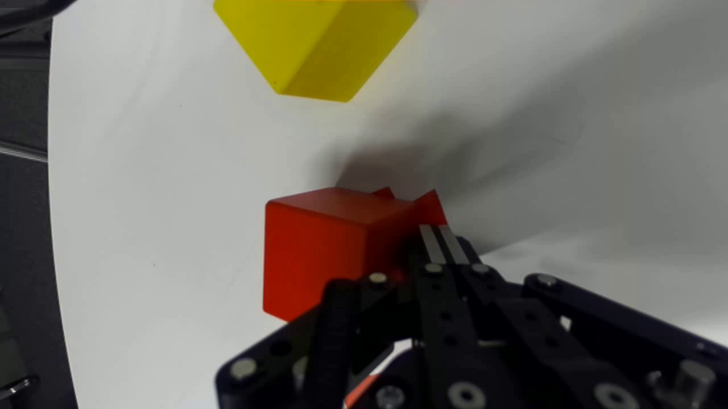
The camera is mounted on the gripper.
| measured depth of pixel (276, 259) | 16.0 cm |
| more distant: pixel (677, 74) or pixel (29, 121) | Pixel (29, 121) |
| pixel (634, 41) depth (from camera) | 12.7 cm |
